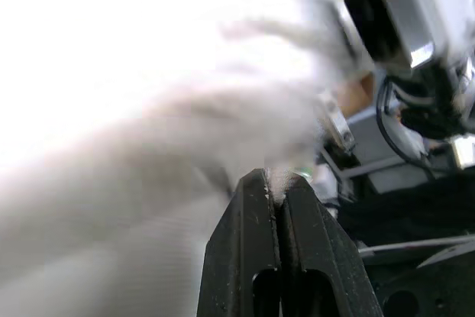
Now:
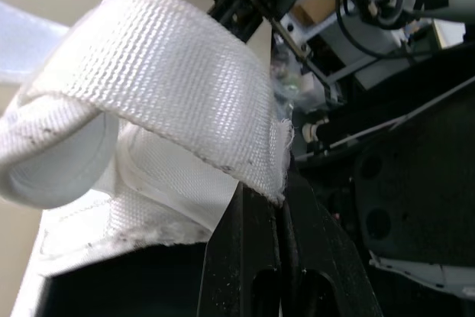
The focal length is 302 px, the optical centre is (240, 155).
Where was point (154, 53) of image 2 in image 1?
out of view
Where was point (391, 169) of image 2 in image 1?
[420, 307]
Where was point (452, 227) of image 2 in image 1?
out of view
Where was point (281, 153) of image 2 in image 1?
moved
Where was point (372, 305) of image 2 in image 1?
on the gripper
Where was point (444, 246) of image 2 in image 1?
out of view
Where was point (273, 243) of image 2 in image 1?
on the gripper
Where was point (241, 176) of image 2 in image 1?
moved
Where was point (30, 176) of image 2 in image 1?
out of view
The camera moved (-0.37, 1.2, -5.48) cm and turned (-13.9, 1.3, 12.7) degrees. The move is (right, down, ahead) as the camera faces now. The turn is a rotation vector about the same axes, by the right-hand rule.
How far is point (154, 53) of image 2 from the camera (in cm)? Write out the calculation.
Same point in image 1: out of view, so can't triangulate
Depth ≈ 5.7 cm
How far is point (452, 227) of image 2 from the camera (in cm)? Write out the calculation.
Same point in image 1: out of view, so can't triangulate
Depth ≈ 24.7 cm
